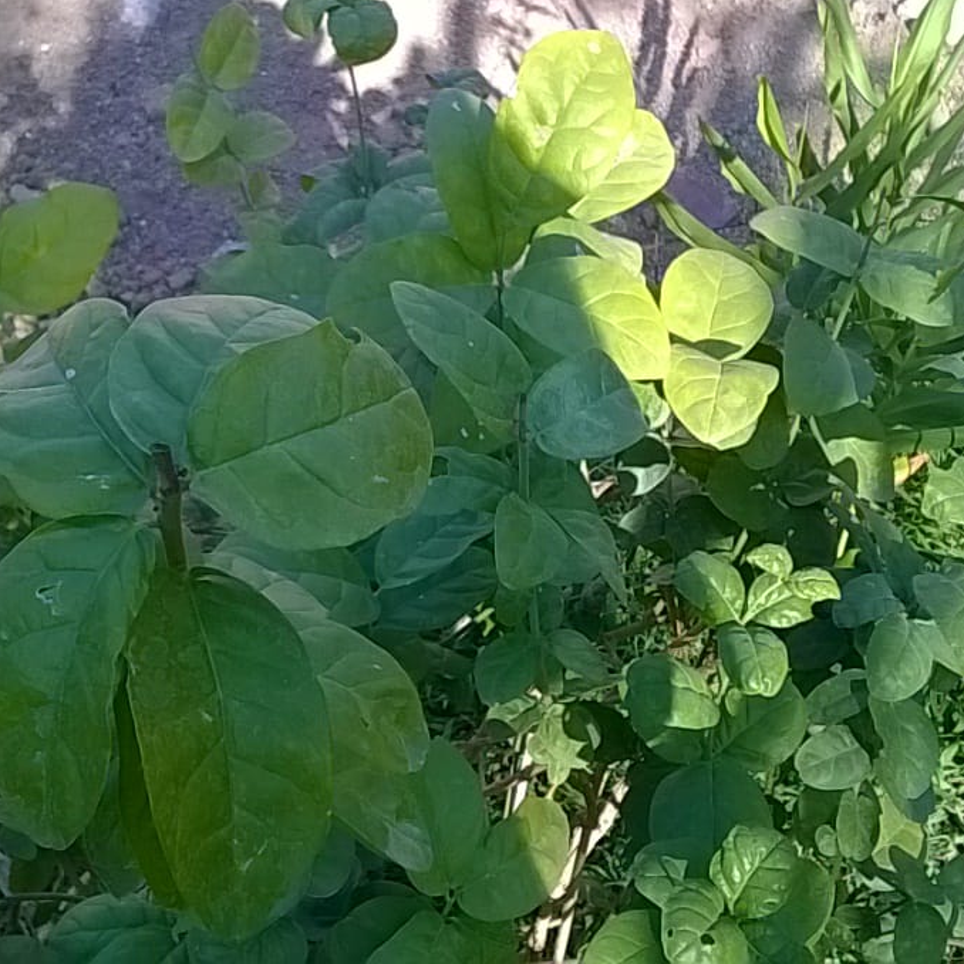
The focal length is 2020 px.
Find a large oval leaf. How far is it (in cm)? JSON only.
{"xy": [228, 750], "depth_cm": 49.6}
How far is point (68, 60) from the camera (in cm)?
145.6
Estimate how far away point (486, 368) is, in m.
0.63
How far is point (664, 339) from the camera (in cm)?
67.6
